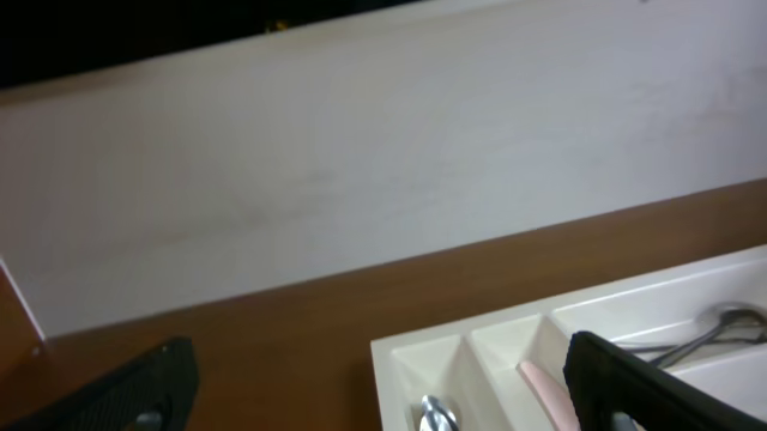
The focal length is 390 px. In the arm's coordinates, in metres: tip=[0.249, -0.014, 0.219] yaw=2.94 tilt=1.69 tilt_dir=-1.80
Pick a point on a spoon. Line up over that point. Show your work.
Spoon: pixel (738, 316)
Where the gripper would land: below the picture
Gap right in the picture ~ 0.308 m
Gap up in the picture ~ 0.242 m
Picture right, in the arm's axes = (cos(yaw), sin(yaw)) = (cos(2.94), sin(2.94)) = (-0.980, 0.200)
Picture up, in the arm's axes = (-sin(yaw), cos(yaw)) = (-0.200, -0.980)
Move = gap right * picture right + gap up * picture up = 0.308 * (-0.980, 0.200) + 0.242 * (-0.200, -0.980) = (-0.350, -0.176) m
New position = tip + move = (0.249, -0.014) + (-0.350, -0.176) = (-0.101, -0.190) m
Length of the move = sqrt((-0.350)**2 + (-0.176)**2) = 0.392 m
Lined up to begin with (within 0.02 m)? 0.392 >= 0.02, so no
